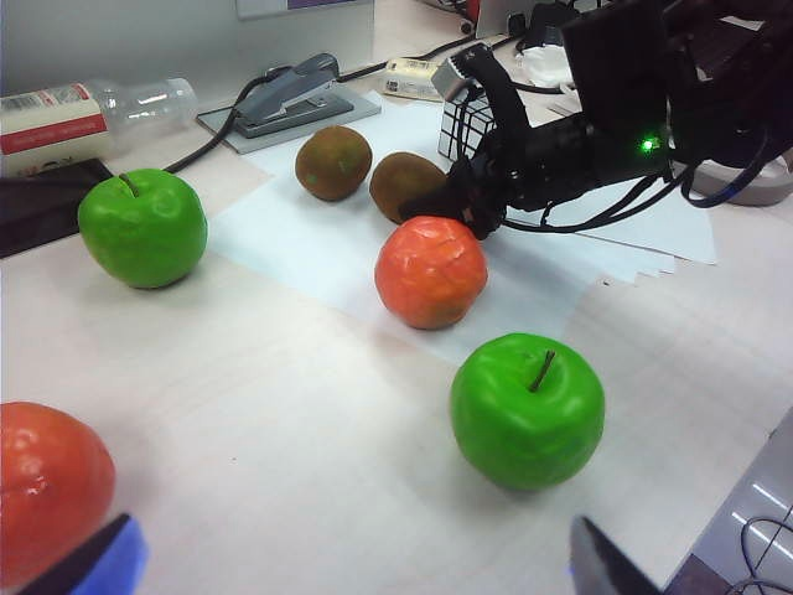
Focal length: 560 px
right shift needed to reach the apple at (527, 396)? Yes.
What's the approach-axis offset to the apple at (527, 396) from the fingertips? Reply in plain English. 15.8 centimeters from the fingertips.
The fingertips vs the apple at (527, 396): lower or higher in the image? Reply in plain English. In the image, the fingertips appear lower than the apple at (527, 396).
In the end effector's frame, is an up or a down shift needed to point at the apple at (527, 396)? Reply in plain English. The gripper should go down.
